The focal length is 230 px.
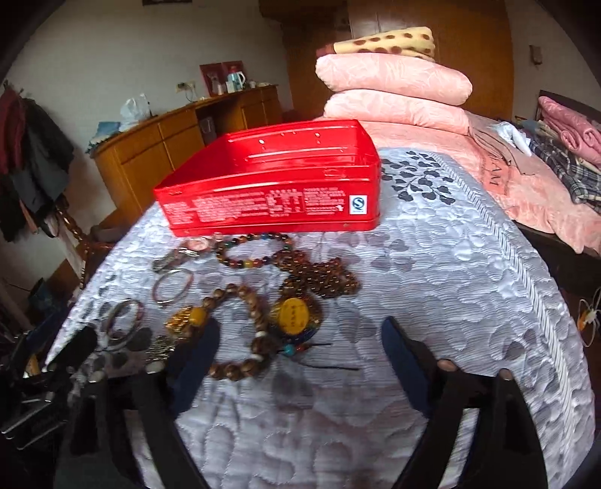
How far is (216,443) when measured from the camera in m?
0.095

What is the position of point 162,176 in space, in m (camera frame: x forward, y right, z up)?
(1.382, -0.997, 0.578)

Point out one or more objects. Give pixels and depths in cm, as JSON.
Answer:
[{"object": "bed", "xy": [451, 271], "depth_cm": 16.6}]

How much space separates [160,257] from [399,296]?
9.94 inches

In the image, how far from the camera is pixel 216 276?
0.655ft

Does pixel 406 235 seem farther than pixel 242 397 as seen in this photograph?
Yes

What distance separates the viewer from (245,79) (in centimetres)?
188.9

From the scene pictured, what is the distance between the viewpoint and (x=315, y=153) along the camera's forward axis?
384 mm

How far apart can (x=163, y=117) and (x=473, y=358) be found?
1.885 m

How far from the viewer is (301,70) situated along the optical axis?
3.022 m

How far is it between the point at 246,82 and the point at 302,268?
8.761 feet

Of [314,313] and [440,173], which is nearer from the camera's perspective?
[314,313]

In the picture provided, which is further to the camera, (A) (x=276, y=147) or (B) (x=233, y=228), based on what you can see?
(A) (x=276, y=147)

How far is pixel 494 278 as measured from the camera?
0.493 ft

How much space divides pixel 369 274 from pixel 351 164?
0.262 metres

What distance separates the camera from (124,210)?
138.0cm

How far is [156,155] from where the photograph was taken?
1282 millimetres

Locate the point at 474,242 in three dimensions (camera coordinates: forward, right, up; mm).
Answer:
(186, 178, 15)
